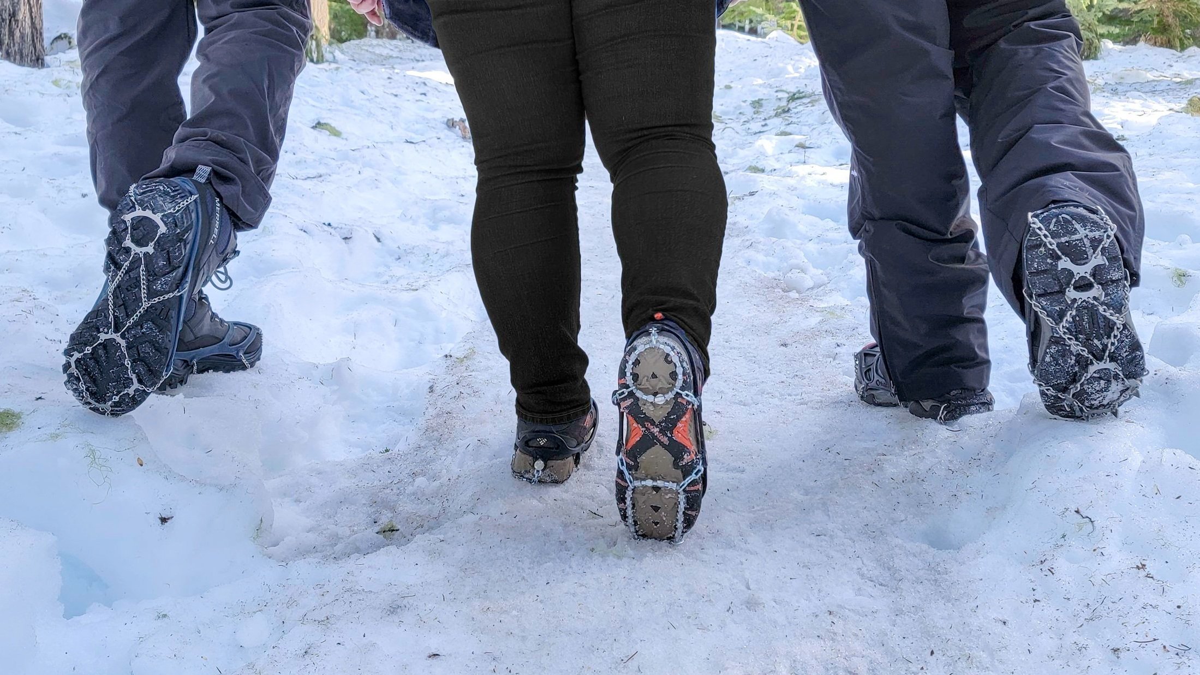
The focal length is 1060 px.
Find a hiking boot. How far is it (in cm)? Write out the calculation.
Pixel: (147, 292)
Edges: (94, 409), (202, 167)
Size in the image = √((202 - 94)² + (409 - 167)²) = 265 px
Physical size ≈ 29.0 cm
Depth = focal length · physical size / size in the image = 1060 · 29.0 / 265 = 116.0 cm
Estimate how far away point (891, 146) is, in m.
1.198
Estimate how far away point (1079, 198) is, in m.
1.023
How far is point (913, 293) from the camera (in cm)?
124.0
